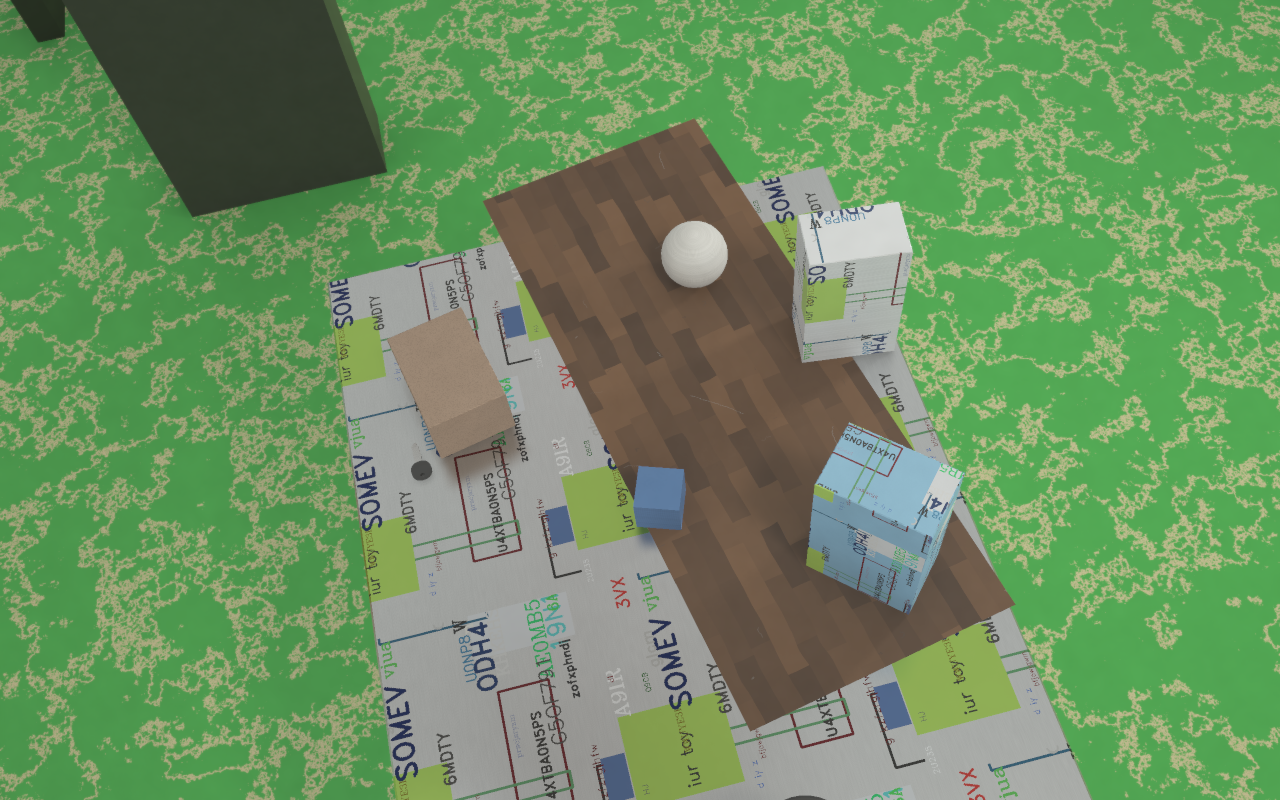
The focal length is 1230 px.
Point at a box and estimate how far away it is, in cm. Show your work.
Location: (452, 382)
Opposite edges: (425, 322), (479, 440)
Span in pixels = √((479 − 425)² + (440 − 322)²) = 130 px
True span ≈ 12.6 cm
Distance from the camera = focal length × true span / span in pixels = 1230 × 12.6 / 130 = 119.2 cm
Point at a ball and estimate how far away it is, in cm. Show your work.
Location: (694, 254)
Opposite edges: (661, 254), (727, 254)
Span in pixels = 727 − 661 = 66 px
True span ≈ 6.5 cm
Distance from the camera = focal length × true span / span in pixels = 1230 × 6.5 / 66 = 121.1 cm
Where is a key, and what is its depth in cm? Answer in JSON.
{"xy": [420, 465], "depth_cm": 117.0}
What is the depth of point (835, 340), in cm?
117.2
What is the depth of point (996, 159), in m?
2.346
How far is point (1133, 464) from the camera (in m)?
2.000
